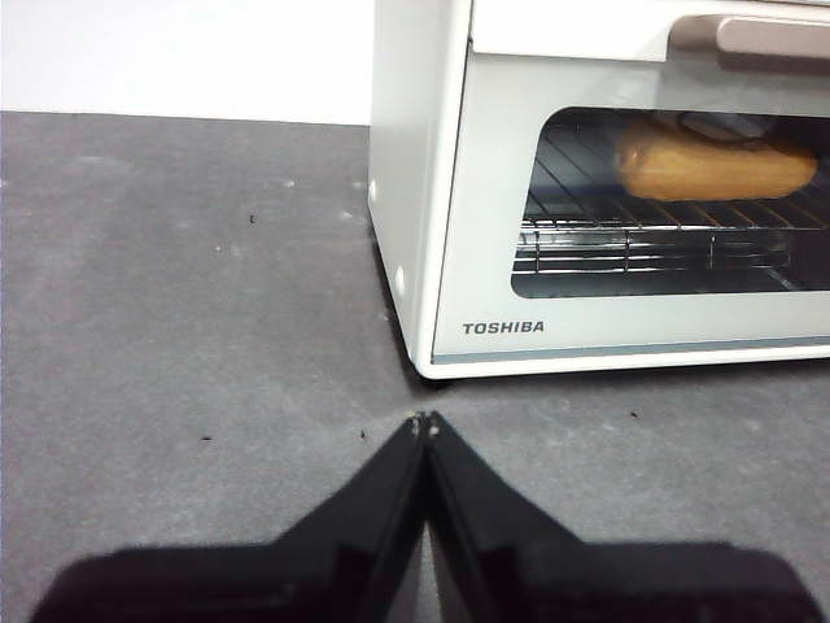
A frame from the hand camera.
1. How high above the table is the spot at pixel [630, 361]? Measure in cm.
3.0 cm
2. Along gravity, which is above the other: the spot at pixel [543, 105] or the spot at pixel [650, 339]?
The spot at pixel [543, 105]
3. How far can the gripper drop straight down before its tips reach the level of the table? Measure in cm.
11.9 cm
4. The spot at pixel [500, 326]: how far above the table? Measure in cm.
5.4 cm
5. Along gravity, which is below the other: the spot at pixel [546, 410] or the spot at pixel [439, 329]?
The spot at pixel [546, 410]
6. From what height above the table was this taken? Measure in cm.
21.2 cm
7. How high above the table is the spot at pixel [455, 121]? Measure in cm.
15.0 cm
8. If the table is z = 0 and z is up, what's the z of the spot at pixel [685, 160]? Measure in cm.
11.8 cm
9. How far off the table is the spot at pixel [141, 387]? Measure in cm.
0.0 cm
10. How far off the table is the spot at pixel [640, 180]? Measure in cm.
10.5 cm
